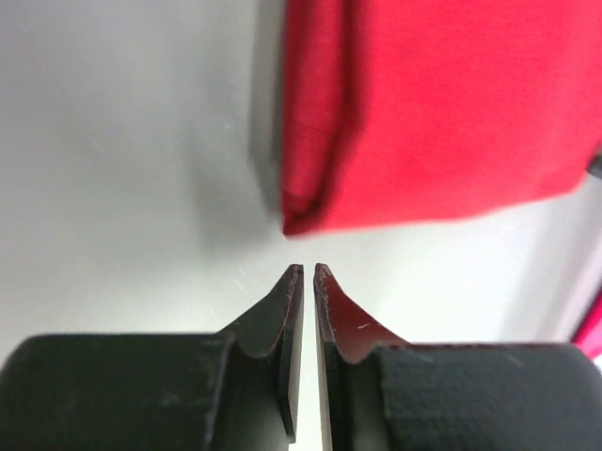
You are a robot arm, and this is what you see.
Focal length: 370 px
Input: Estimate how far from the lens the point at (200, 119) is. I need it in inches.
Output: 5.0 inches from the camera.
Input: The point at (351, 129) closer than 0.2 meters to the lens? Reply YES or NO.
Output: YES.
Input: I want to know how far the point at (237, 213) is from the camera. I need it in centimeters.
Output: I'd estimate 14.9 centimeters.
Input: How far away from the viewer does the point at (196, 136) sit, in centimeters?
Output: Looks like 12.8 centimeters.
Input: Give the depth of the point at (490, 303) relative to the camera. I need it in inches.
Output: Somewhere near 12.0 inches.
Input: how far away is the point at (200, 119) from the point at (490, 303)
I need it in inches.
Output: Looks like 11.0 inches.
